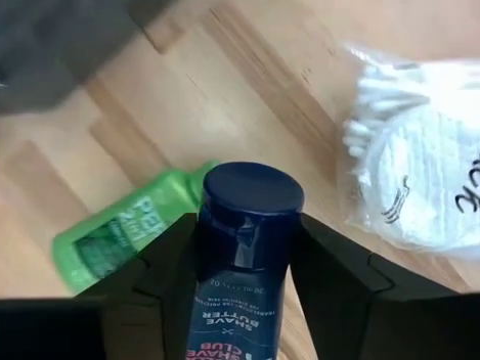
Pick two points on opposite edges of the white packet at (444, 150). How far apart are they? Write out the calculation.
Real size ≈ 7.2 cm
Edges: (439, 253), (449, 60)
Apparent size = √((449 − 439)² + (253 − 60)²) = 193 px
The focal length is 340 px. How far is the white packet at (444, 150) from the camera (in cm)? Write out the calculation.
Depth = focal length × real size / apparent size = 340 × 7.2 / 193 = 12.7 cm
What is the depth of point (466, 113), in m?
0.112
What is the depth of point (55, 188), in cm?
19.1
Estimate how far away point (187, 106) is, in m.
0.170
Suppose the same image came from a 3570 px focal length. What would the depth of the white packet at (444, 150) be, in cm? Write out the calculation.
Depth = focal length × real size / apparent size = 3570 × 7.2 / 193 = 133.2 cm
